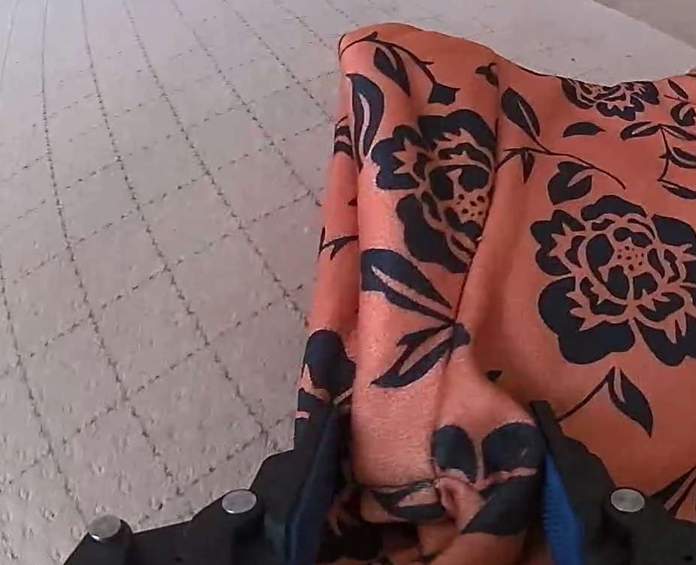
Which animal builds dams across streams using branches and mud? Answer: The beaver
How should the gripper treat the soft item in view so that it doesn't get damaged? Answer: Grip it gently and lift it slowly so that it doesn't snag or tear.
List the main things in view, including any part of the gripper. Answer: Floral fabric, quilted surface, gripper jaws
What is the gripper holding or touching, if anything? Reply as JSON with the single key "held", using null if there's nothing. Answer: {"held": "orange fabric with dark floral print"}
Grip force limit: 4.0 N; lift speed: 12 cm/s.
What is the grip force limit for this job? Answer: The grip force limit is 4.0 N.
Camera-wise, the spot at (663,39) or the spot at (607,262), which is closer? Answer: the spot at (607,262)
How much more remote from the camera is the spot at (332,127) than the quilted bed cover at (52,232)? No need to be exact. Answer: about 50 millimeters
